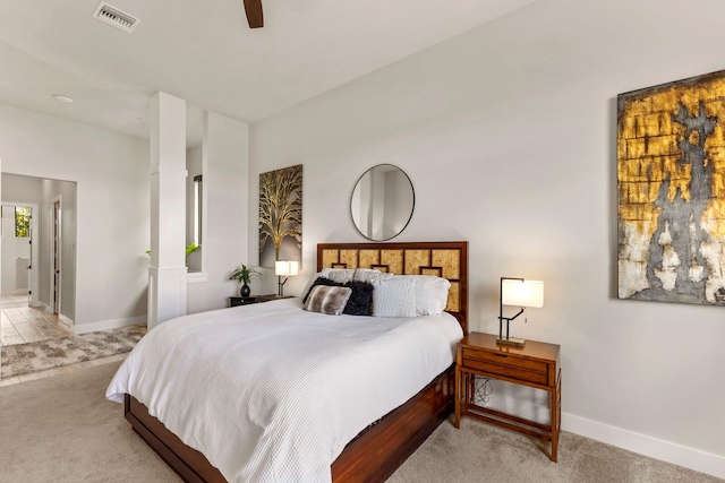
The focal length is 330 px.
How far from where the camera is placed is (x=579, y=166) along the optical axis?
2.42m

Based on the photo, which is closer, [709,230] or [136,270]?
[709,230]

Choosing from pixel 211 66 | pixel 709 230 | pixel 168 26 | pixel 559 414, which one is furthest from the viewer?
pixel 211 66

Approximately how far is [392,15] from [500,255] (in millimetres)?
2177

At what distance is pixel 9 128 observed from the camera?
4.46 meters

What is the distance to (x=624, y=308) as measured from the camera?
2.25m

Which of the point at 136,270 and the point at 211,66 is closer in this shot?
the point at 211,66

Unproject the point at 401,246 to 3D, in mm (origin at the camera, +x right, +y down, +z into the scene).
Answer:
(391, 45, 3324)

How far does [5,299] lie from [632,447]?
1176 centimetres

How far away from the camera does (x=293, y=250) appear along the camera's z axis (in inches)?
175

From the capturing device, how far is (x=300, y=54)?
3.29 metres

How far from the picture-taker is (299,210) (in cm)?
437

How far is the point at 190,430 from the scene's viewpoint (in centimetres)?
164

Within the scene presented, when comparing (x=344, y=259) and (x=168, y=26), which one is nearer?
(x=168, y=26)

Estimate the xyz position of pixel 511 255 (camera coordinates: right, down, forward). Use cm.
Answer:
(122, 11, 271)

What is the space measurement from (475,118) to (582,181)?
40.2 inches

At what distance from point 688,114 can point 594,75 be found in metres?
0.63

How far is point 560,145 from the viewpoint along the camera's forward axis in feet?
8.22

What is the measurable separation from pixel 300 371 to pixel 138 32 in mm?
3269

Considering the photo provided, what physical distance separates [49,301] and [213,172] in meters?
5.18

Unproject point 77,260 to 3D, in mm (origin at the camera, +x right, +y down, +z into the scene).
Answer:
(-4352, 294, 5070)

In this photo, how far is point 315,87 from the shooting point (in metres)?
3.98

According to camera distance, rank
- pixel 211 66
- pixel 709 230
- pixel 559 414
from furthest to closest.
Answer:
pixel 211 66
pixel 559 414
pixel 709 230
